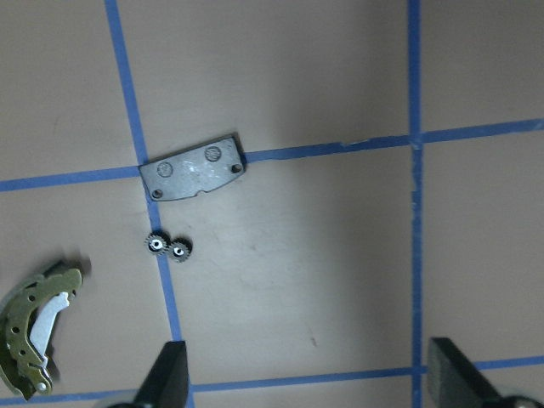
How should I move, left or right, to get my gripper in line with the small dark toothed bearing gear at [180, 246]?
Left

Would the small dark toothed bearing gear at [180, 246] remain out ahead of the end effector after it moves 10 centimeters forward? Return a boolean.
True

